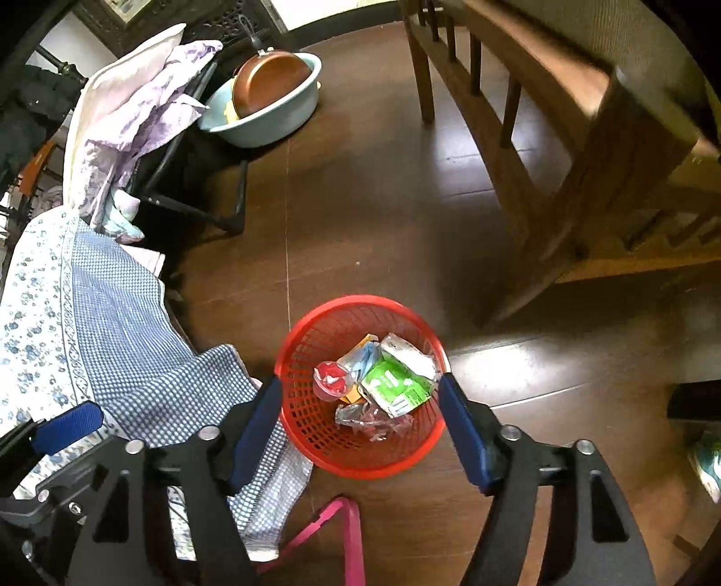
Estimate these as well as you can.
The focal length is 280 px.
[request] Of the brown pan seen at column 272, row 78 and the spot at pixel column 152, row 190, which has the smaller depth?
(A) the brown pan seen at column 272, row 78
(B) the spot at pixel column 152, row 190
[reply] B
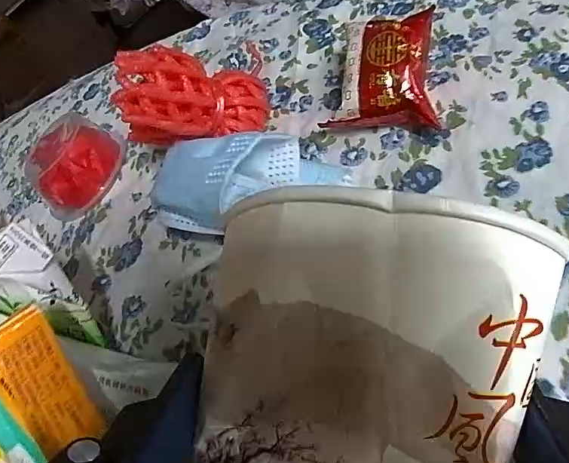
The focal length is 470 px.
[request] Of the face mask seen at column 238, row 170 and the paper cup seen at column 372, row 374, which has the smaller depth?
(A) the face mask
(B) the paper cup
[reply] B
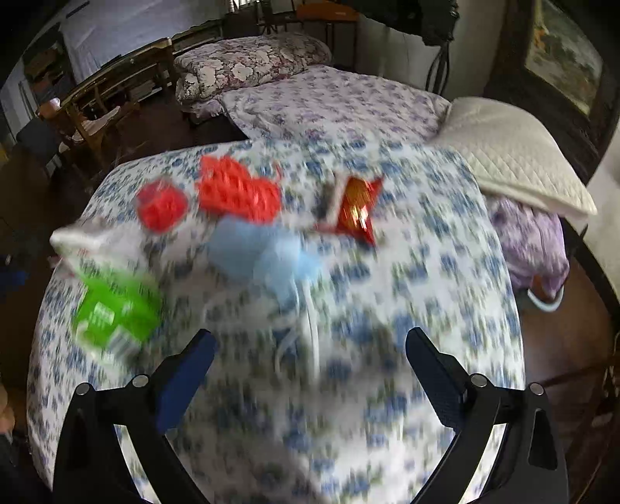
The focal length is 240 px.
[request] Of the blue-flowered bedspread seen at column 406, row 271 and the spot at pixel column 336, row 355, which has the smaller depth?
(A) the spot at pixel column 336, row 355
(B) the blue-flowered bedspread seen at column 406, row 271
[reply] A
